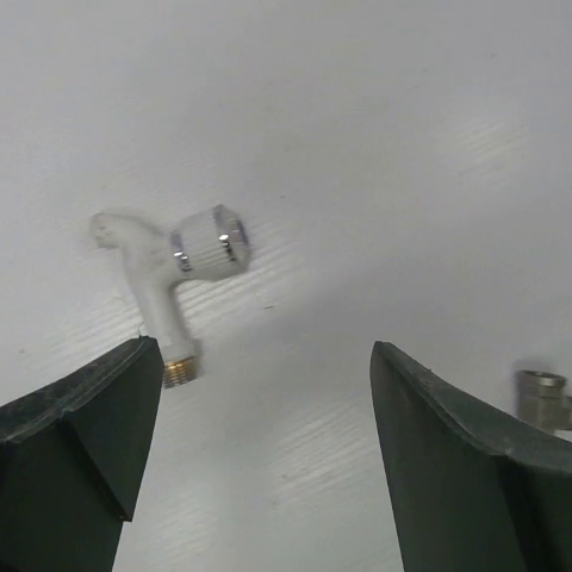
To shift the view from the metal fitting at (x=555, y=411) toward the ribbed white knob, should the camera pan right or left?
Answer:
left
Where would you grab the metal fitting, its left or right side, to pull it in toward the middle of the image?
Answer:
left
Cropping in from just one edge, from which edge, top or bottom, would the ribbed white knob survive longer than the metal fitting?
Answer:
bottom
